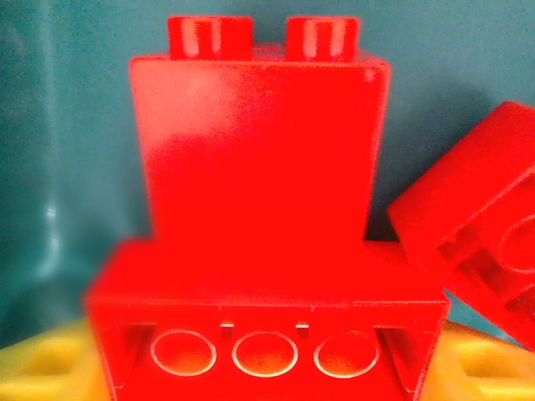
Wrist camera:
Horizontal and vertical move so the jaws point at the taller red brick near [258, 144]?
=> 0.1 cm to the left, 5.7 cm up
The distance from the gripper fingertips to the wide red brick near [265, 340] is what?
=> 3.4 cm
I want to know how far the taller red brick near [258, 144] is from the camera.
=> 5.1 cm
